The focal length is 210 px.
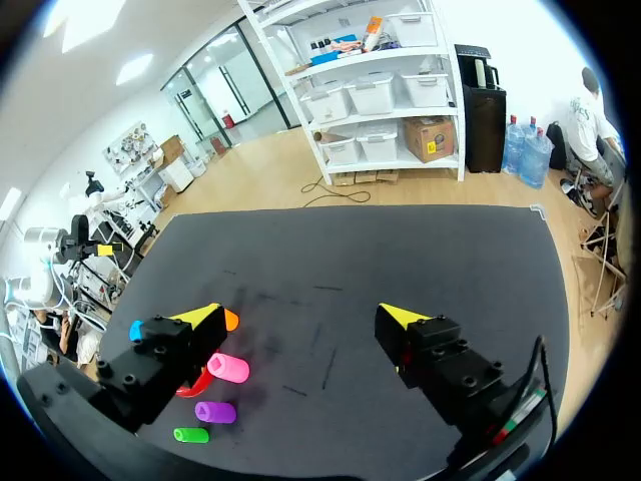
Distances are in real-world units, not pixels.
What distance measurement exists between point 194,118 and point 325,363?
4944 millimetres

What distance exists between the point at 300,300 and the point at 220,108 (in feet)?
14.496

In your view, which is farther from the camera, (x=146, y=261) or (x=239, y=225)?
(x=146, y=261)

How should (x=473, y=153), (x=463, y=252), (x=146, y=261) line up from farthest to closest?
1. (x=473, y=153)
2. (x=146, y=261)
3. (x=463, y=252)

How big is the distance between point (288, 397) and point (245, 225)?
398 millimetres

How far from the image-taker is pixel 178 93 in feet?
10.126

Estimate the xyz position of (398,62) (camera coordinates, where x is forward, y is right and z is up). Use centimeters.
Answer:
(110.9, 69.0, 131.3)

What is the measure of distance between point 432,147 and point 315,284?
1.355 metres

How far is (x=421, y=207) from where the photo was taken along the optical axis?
1.115 feet

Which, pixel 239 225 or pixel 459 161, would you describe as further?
pixel 459 161

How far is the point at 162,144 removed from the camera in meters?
3.017

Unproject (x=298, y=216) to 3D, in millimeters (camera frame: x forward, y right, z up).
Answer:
(453, -19, 37)

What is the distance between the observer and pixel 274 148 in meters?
2.816

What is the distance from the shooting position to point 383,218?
1.182 ft

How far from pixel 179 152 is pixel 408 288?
14.266 feet

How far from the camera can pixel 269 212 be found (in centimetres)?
50.5

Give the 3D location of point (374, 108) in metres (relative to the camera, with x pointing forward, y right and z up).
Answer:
(1.088, 0.404, 0.767)

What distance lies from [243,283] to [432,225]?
35.5 cm

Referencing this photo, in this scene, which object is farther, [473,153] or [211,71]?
[211,71]

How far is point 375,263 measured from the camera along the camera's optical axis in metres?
0.311

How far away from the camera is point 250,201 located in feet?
6.705

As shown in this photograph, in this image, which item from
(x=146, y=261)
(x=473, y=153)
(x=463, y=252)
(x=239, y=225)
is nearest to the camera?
(x=463, y=252)

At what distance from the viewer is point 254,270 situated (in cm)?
40.0
